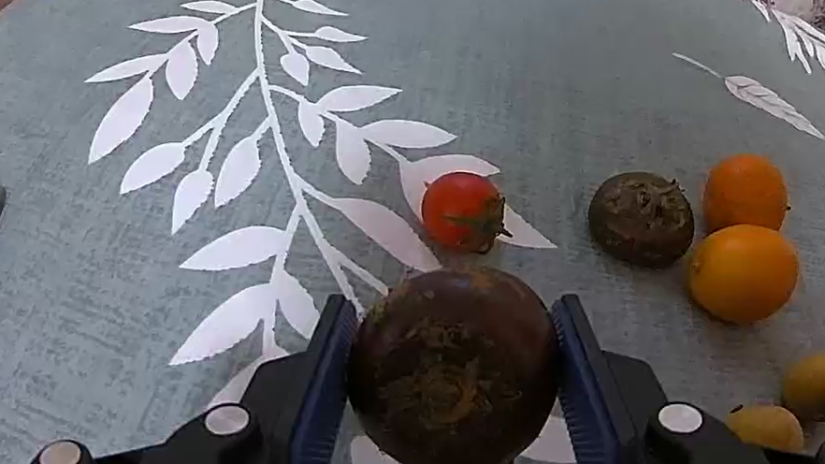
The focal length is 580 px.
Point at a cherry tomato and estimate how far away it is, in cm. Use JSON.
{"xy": [462, 210], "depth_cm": 18.6}
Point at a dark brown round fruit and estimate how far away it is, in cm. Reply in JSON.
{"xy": [452, 375], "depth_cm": 9.9}
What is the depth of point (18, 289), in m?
0.141
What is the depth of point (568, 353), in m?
0.100
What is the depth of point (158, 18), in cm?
26.5
